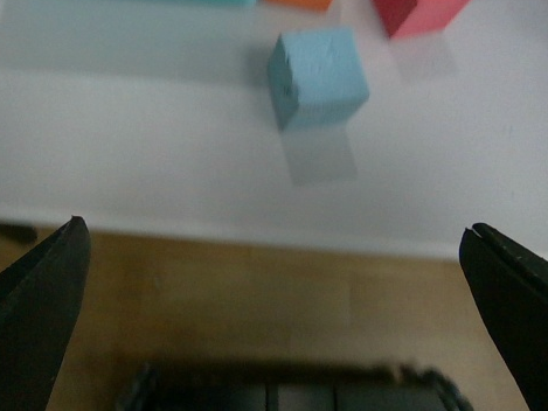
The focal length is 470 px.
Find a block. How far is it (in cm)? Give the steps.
Pixel: (314, 68)
Edges: (311, 30), (323, 124)
Apparent size = sqrt((323 - 311)^2 + (124 - 30)^2) = 95 px
Actual size: about 7.3 cm
Distance from the camera = focal length * actual size / apparent size = 470 * 7.3 / 95 = 36.1 cm
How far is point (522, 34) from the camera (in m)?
0.45
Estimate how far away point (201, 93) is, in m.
0.39
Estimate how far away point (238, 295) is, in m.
1.04
